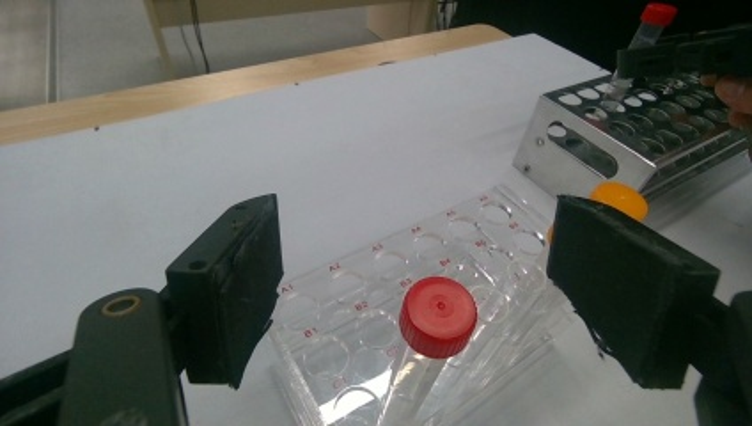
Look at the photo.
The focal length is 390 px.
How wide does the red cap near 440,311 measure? 2.0 cm
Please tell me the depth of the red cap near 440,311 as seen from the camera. 10.4 cm
